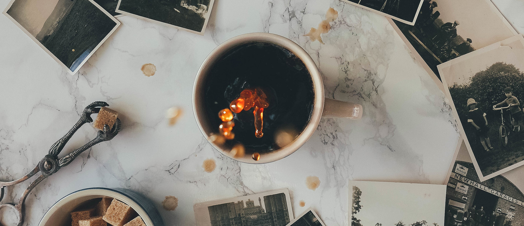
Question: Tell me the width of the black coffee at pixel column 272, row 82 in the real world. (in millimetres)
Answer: 78 mm

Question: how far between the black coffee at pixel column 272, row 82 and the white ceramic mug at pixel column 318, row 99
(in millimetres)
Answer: 43 mm

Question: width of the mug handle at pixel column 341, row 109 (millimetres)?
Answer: 12 mm

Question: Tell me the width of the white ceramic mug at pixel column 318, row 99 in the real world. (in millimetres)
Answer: 84 mm

